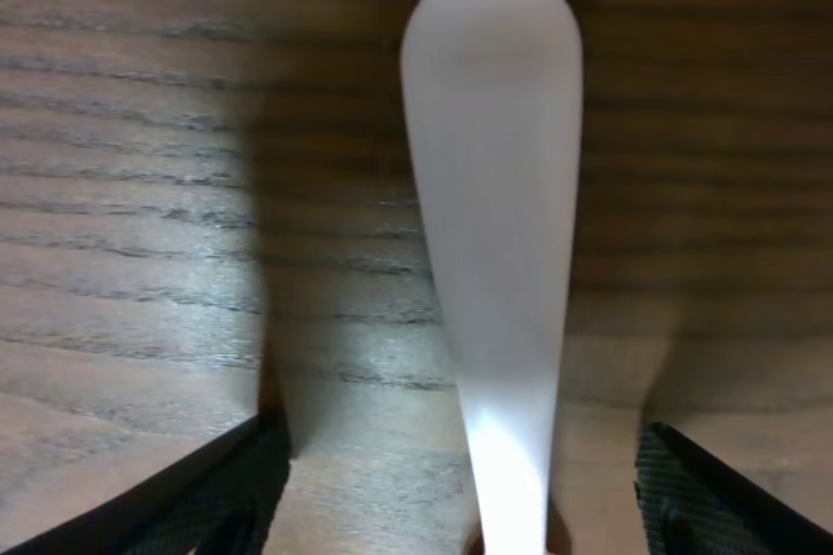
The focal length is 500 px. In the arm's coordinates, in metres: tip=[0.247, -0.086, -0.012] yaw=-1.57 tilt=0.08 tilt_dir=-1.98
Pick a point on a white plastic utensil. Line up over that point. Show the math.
White plastic utensil: at (491, 53)
Going straight down, the gripper lands at: (455, 440)
Gap right in the picture ~ 0.004 m
Gap up in the picture ~ 0.071 m
Picture right, in the arm's axes = (cos(yaw), sin(yaw)) = (cos(-1.57), sin(-1.57)) = (0.001, -1.000)
Picture up, in the arm's axes = (-sin(yaw), cos(yaw)) = (1.000, 0.001)
Move = gap right * picture right + gap up * picture up = 0.004 * (0.001, -1.000) + 0.071 * (1.000, 0.001) = (0.071, -0.004) m
Goal = tip + move = (0.247, -0.086) + (0.071, -0.004) = (0.318, -0.090) m
Length of the move = sqrt(0.071**2 + (-0.004)**2) = 0.071 m
Already lined up (within 0.02 m)? 0.071 >= 0.02, so no
